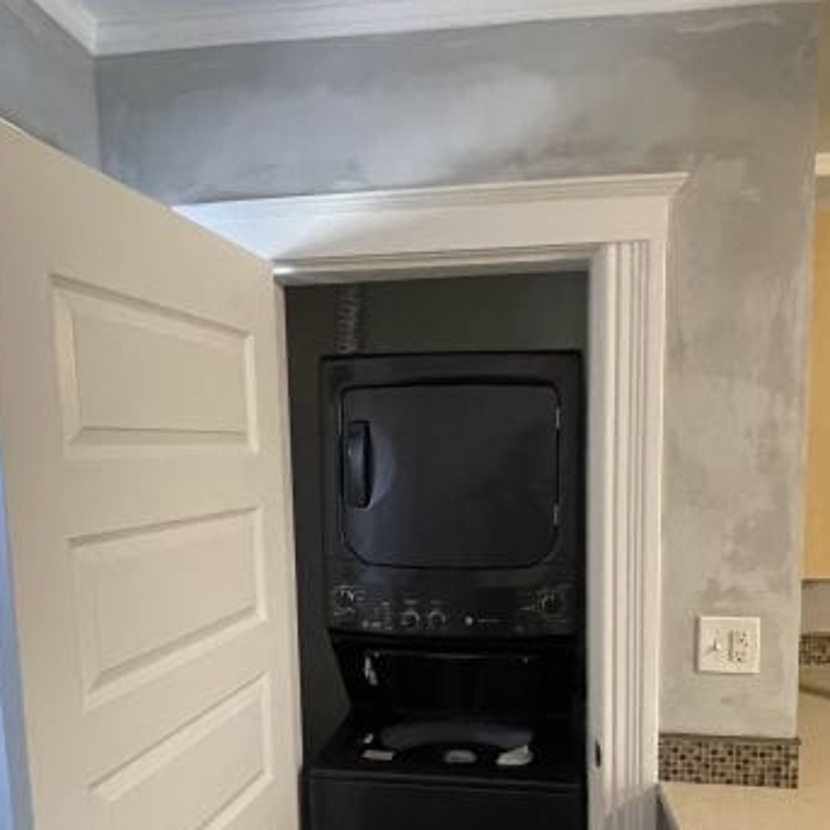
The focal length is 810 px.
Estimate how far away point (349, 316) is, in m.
2.531
